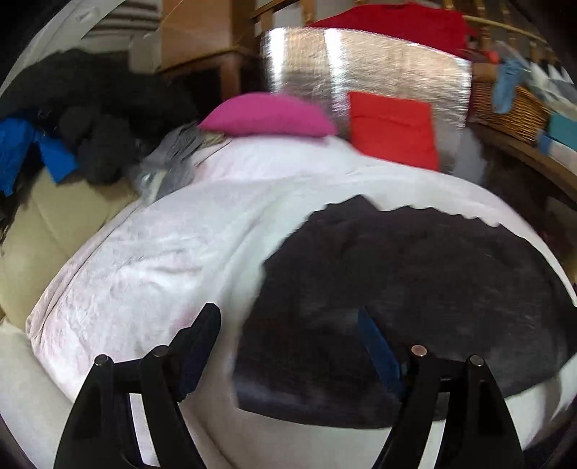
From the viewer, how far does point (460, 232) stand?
0.237 metres

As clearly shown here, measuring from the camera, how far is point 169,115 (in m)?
0.500

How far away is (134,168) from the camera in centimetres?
45.4

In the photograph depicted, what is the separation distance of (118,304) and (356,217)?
351 mm

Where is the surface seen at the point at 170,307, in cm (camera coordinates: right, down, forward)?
(-13.7, 7.0, 22.7)

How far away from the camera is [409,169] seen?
606mm

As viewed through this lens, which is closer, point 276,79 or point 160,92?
point 160,92

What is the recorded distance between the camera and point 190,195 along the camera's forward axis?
48.8 cm

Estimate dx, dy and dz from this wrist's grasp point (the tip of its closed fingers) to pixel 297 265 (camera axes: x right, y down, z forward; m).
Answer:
(0.010, -0.018, 0.077)

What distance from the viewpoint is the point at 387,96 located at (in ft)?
2.493

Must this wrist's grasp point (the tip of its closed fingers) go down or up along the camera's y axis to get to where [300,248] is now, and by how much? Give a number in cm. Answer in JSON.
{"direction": "up", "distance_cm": 3.5}

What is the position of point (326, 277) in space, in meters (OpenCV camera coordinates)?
(0.035, 0.026, 0.195)

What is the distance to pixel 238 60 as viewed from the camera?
65.6cm

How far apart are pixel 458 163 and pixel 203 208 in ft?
3.942

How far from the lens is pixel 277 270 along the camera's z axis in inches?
7.96

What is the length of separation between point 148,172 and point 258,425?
59.6 centimetres

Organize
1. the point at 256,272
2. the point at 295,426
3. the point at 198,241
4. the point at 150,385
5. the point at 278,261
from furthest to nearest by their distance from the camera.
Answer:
the point at 198,241 → the point at 256,272 → the point at 278,261 → the point at 295,426 → the point at 150,385

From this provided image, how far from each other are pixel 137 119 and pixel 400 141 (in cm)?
90.0

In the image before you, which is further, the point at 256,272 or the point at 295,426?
the point at 256,272

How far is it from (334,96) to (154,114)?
2.537 feet

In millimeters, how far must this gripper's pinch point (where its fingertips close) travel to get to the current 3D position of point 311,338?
37

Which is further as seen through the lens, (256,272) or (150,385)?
(256,272)

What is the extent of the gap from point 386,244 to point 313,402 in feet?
0.583

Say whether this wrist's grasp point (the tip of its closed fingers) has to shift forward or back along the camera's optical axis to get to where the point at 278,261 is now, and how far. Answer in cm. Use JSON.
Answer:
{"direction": "forward", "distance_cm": 8.2}

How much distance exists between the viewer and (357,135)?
0.763 metres

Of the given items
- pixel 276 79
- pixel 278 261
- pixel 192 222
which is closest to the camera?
pixel 278 261

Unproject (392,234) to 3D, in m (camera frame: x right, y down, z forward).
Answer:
(0.126, -0.016, 0.243)
